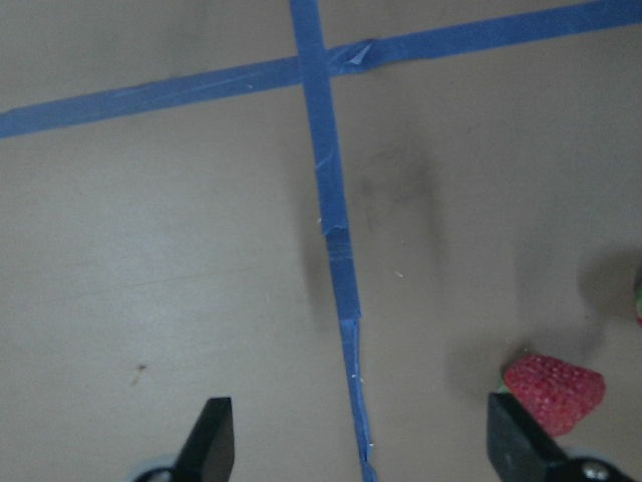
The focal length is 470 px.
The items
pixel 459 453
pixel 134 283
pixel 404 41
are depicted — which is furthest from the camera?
pixel 459 453

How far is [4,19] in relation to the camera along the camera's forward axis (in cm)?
16.7

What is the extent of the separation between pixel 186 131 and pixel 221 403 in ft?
0.328

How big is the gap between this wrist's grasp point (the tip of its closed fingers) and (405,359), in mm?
48

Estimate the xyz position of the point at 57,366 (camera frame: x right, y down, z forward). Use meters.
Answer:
(-0.116, 0.054, 0.203)

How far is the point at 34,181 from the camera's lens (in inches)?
7.17

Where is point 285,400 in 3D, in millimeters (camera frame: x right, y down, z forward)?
(-16, 70, 207)

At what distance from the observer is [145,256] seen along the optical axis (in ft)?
0.624

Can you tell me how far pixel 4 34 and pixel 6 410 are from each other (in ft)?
0.523

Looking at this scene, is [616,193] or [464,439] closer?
[616,193]

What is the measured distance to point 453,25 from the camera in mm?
166

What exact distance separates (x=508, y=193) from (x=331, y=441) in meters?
0.133

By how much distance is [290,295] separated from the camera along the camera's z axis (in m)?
0.194

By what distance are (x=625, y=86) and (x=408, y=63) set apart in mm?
81

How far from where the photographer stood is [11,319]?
0.198m

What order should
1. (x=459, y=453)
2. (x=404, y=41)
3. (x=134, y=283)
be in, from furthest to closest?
(x=459, y=453), (x=134, y=283), (x=404, y=41)

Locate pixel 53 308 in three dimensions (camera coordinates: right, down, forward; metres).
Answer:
(-0.113, 0.028, 0.196)

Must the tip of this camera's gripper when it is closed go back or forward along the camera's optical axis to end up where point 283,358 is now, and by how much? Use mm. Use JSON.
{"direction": "forward", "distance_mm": 41}

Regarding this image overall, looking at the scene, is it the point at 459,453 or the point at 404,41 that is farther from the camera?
the point at 459,453

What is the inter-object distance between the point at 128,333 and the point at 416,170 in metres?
0.138

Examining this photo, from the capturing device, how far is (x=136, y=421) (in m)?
0.210

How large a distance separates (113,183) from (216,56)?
0.063 metres

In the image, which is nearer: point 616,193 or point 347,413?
point 616,193

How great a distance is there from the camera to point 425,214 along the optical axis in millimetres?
184

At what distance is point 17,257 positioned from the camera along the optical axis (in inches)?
7.50

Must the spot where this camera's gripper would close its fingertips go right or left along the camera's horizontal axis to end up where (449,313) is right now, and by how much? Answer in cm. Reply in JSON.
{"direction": "right", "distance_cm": 4.1}

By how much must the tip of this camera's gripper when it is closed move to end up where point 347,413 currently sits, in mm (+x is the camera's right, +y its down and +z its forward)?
(-1, 19, 48)
